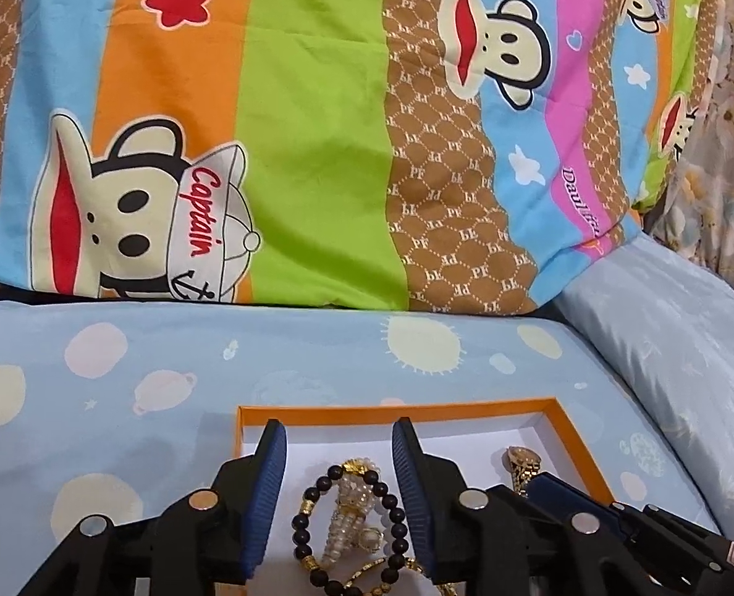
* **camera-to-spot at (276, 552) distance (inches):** 6
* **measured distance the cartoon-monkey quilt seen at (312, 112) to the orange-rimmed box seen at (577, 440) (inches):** 13
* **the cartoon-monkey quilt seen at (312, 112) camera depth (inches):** 13
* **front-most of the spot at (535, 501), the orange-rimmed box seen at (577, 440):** spot at (535, 501)
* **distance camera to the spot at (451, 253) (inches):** 15
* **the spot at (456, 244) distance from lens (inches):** 15
